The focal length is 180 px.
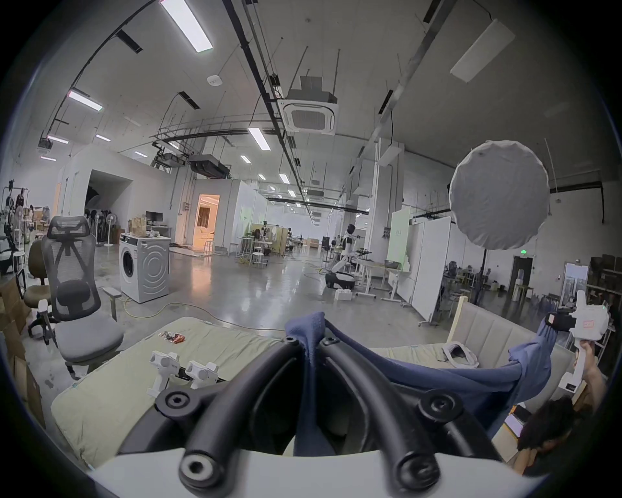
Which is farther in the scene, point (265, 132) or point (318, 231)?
point (318, 231)

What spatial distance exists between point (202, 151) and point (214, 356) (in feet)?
25.023

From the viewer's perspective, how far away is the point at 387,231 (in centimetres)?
590.6

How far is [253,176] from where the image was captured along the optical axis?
7.661 metres

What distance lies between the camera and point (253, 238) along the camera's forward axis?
20.759ft

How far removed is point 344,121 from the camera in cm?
512.3

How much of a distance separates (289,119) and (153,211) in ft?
20.461

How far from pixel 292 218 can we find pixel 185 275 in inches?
202.44

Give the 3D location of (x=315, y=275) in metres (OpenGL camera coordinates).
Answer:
(0.135, -0.767, -5.530)

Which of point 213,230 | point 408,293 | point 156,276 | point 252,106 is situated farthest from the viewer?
point 213,230

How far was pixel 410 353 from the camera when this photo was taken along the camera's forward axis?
3.141 ft

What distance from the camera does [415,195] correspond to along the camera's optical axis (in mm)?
6254

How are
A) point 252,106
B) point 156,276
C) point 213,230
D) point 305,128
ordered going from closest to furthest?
point 156,276 < point 305,128 < point 252,106 < point 213,230

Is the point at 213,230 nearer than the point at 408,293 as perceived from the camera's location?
No

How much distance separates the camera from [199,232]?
6635 mm

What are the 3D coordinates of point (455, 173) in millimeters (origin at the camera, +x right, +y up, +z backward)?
(910, 479, -859)

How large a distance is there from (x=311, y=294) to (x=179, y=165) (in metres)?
6.987

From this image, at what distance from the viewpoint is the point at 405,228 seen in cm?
382.0

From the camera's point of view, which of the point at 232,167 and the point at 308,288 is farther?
the point at 232,167

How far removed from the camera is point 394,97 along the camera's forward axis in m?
2.626

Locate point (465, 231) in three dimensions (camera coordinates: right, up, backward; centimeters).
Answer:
(113.2, 13.9, -103.2)

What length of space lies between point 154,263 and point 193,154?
601.1 centimetres

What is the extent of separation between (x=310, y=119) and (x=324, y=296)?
3.436 meters
